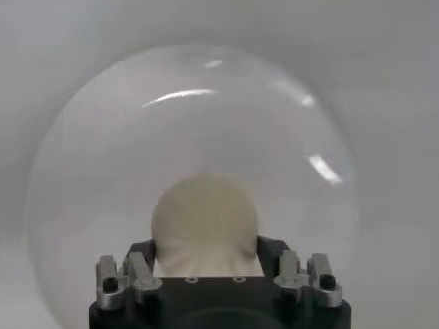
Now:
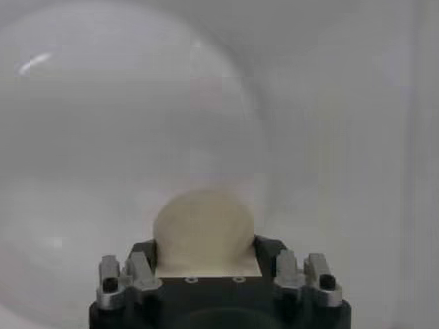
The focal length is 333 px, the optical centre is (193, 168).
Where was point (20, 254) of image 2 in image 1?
hidden
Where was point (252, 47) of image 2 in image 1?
[337, 54]
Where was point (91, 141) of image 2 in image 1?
[181, 172]
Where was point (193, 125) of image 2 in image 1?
[285, 145]
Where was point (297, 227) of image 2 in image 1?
[400, 245]
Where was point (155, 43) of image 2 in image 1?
[242, 62]
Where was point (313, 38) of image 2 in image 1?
[401, 36]
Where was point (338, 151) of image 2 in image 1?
[438, 157]
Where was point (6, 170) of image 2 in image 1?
[100, 210]
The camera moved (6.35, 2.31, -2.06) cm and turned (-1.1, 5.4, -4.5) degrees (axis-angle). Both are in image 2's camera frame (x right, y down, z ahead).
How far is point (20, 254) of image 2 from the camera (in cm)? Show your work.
Match in image 1: hidden, so can't triangulate
Depth by eye ~ 33.1 cm
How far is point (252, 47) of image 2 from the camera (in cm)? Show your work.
Match in image 1: (337, 54)
Lens distortion: small
With the camera's turn undone = (337, 54) rotated by (1.1, -5.4, 4.5) degrees = (310, 61)
Shift in x = 310 - 252 = 58 px
Pixels from centre = 310 - 193 = 117 px
Depth = (focal length * move right - pixels from centre * move ahead) / shift = (333 * 6.35 - 117 * (-2.06)) / 58 = (2114.55 - (-241.02)) / 58 = 2355.57 / 58 = 40.6 cm
